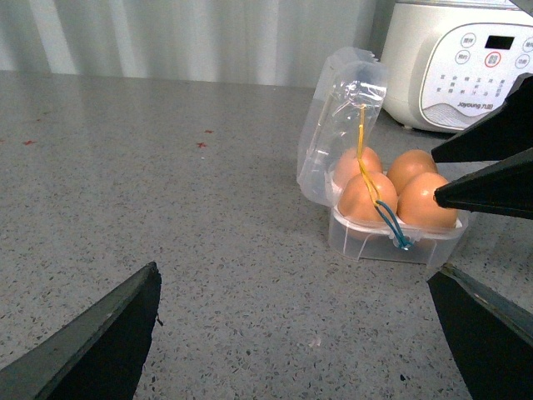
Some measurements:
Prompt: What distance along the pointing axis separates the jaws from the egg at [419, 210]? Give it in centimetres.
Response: Around 11.9 cm.

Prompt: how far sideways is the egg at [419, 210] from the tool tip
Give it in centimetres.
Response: Right: 9.8 cm.

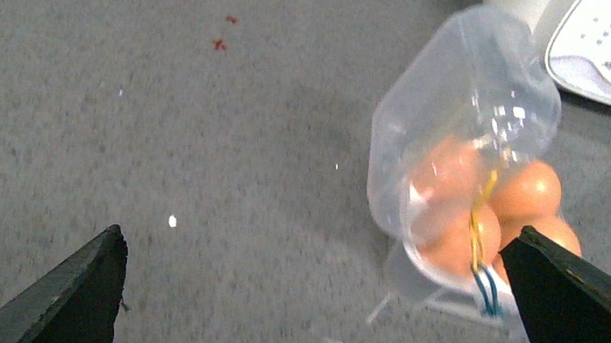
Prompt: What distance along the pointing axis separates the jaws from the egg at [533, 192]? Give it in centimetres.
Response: Around 13.1 cm.

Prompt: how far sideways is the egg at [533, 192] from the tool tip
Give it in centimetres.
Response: Right: 13.6 cm.

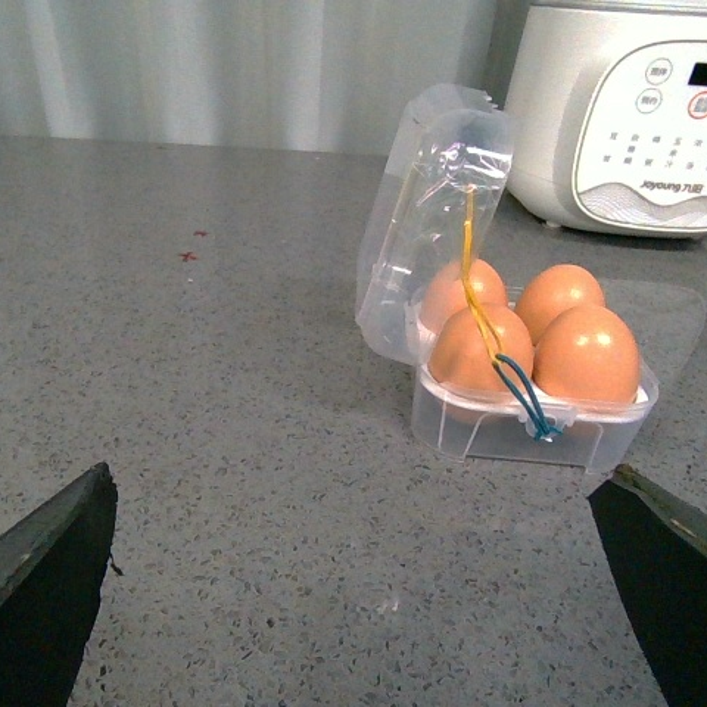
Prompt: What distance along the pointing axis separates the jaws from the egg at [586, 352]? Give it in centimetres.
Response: Around 12.3 cm.

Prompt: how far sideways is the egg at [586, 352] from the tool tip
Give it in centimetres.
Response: Right: 10.3 cm.

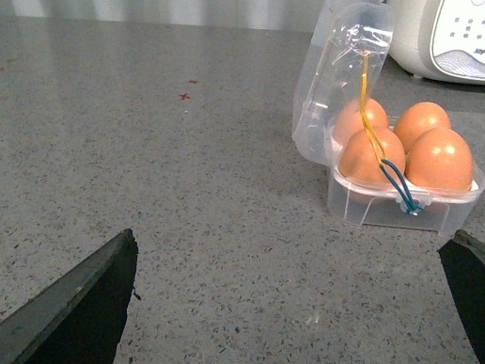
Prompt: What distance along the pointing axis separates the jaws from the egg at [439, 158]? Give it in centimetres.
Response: Around 12.3 cm.

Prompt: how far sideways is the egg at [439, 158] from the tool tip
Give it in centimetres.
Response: Right: 10.4 cm.

